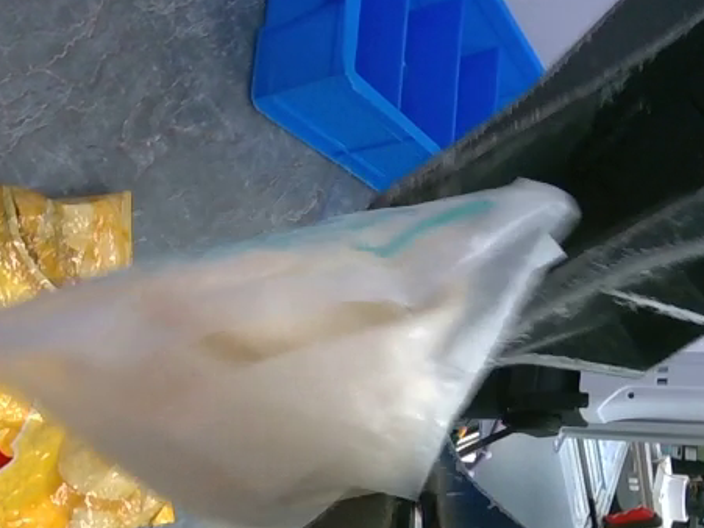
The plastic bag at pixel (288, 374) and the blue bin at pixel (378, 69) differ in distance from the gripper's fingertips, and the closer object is the plastic bag.
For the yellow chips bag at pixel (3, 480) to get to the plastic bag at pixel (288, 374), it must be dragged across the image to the right.
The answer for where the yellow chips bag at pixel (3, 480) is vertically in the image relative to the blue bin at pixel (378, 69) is down.
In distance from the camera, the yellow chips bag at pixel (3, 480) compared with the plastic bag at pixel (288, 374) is farther.
